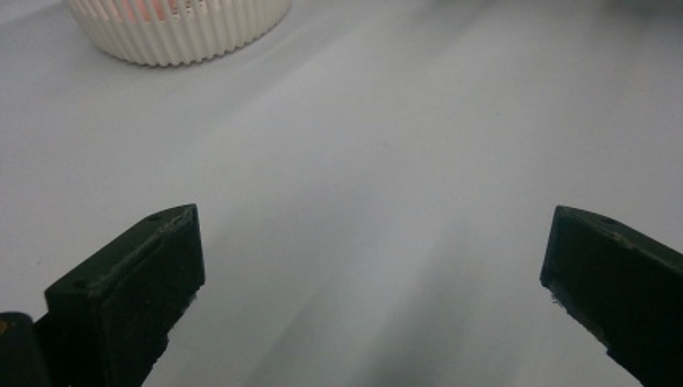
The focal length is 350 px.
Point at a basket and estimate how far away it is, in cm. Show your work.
Location: (177, 31)
Edges: (86, 33), (266, 33)
Size in the image = 266 - 86 = 180 px
Physical size ≈ 10.8 cm
Depth = focal length · physical size / size in the image = 350 · 10.8 / 180 = 21.0 cm
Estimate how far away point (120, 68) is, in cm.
22.1
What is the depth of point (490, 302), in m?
0.140
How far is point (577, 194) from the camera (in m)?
0.173
